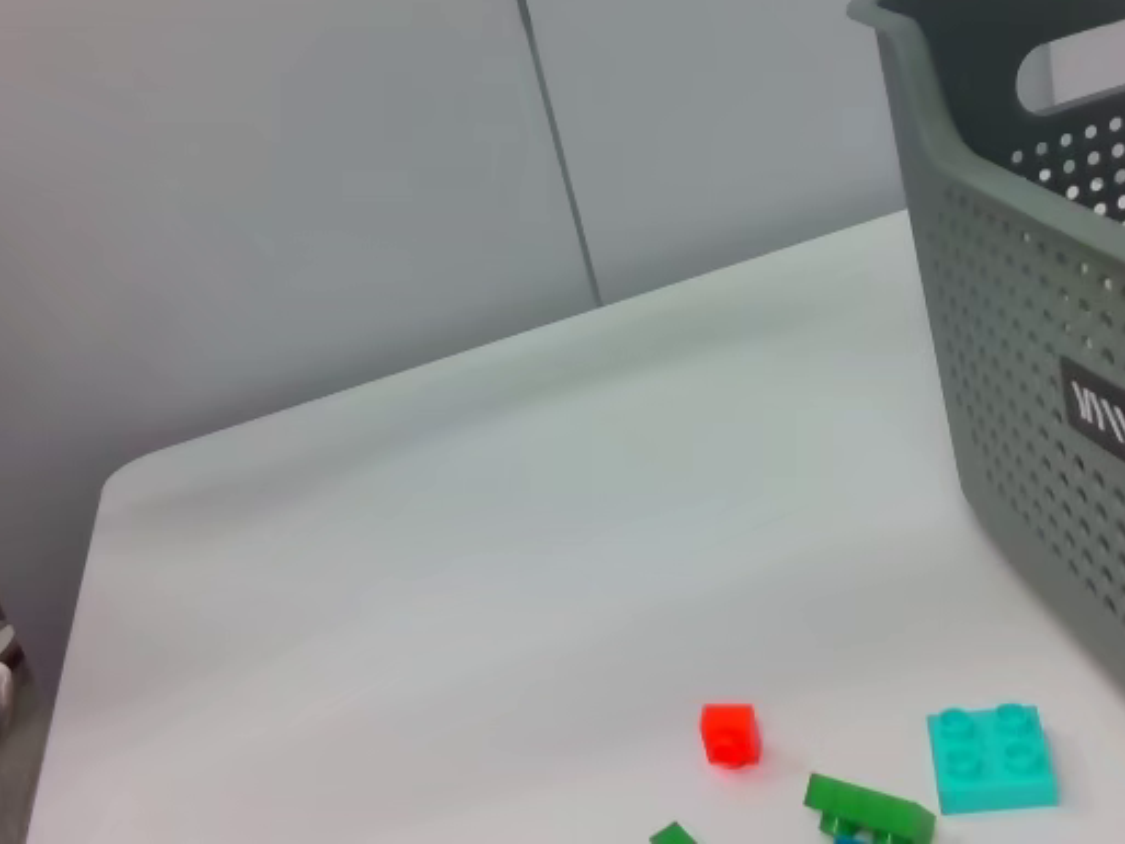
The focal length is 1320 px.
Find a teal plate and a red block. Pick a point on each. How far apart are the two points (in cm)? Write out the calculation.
Teal plate: at (990, 757), depth ≈ 37.7 cm
Red block: at (729, 733), depth ≈ 40.7 cm
Gap across the image ≈ 7.0 cm
Depth gap = 40.7 - 37.7 = 3.0 cm
Total distance = √(gap across the image² + depth gap²) = √(7.0² + 3.0²) = 7.6 cm
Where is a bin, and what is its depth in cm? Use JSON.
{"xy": [1080, 275], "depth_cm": 33.8}
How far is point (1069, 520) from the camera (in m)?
0.391
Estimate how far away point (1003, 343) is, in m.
0.402
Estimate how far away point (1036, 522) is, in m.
0.418
